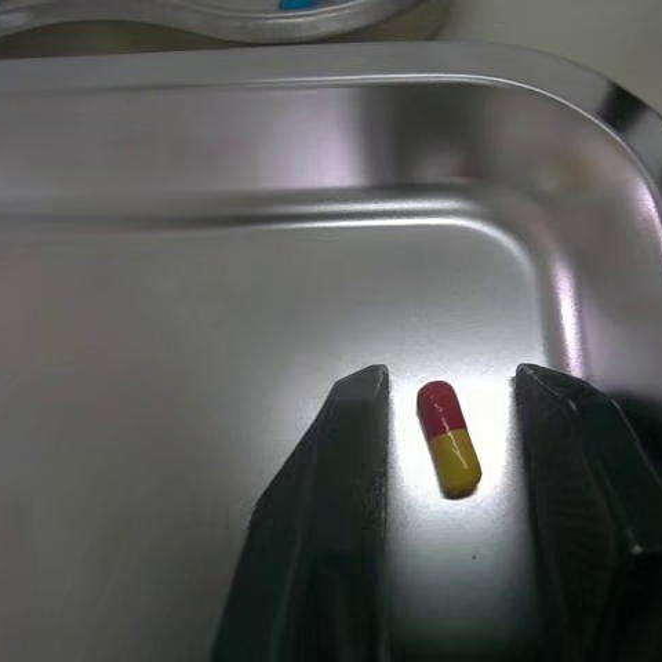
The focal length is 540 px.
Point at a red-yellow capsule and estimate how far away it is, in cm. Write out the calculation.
Position in the image: (458, 472)
Opposite edges: (429, 382), (466, 494)
Size in pixels = √((466 - 429)² + (494 - 382)²) = 118 px
Physical size ≈ 2.1 cm
Distance from the camera = focal length · physical size / size in pixels = 540 · 2.1 / 118 = 9.6 cm
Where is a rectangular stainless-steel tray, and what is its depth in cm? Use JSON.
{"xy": [207, 233], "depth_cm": 12.5}
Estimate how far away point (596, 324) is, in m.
0.10
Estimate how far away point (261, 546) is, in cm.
6.1
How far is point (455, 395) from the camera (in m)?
0.10
